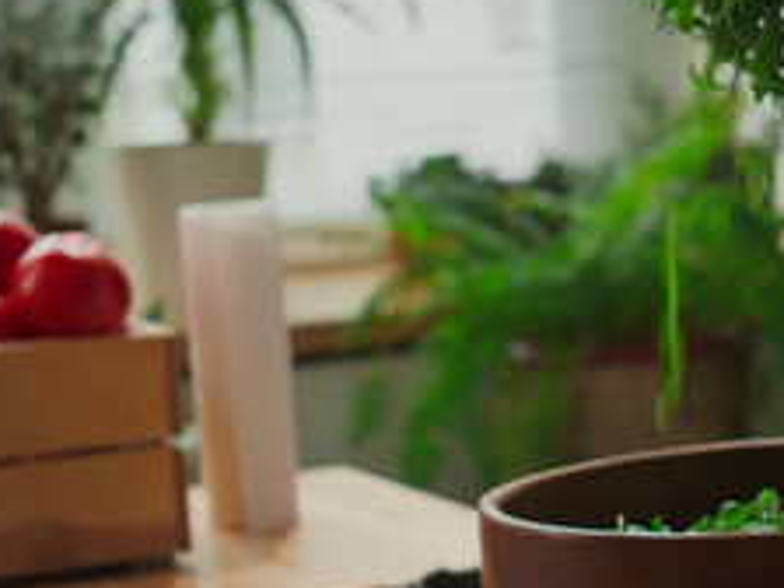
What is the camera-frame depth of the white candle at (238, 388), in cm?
170.9
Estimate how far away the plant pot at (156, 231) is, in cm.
251.4
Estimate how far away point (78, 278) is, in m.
1.58
